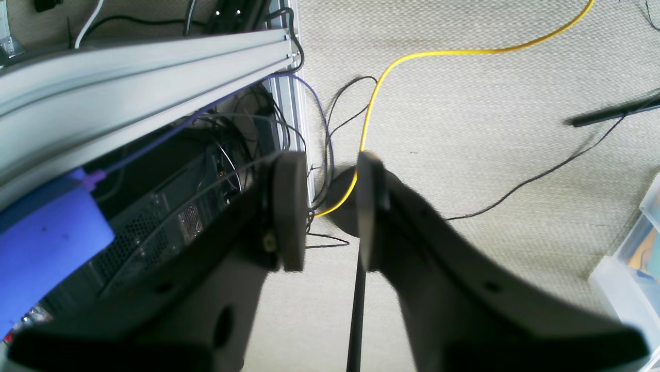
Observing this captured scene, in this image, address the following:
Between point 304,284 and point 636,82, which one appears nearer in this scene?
point 636,82

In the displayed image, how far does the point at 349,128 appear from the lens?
0.52m

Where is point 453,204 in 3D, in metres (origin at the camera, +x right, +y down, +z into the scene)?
(0.242, 0.035, 0.557)

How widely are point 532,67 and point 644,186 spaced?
0.30 m

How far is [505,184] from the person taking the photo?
1.703ft

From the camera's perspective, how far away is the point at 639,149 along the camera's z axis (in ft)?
1.48

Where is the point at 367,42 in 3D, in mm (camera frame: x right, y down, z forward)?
(58, -225, 442)

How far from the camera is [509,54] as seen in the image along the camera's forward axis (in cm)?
41.8

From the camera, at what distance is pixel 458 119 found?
47.6cm

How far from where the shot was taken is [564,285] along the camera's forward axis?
606 mm

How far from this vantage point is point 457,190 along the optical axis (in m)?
0.54

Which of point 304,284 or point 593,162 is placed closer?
point 593,162

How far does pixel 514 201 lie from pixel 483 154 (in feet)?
0.39

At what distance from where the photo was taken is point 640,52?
1.281ft

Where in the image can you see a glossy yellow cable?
[427, 53]

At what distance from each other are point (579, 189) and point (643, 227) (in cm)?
15.6

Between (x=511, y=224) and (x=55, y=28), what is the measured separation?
37.11 inches
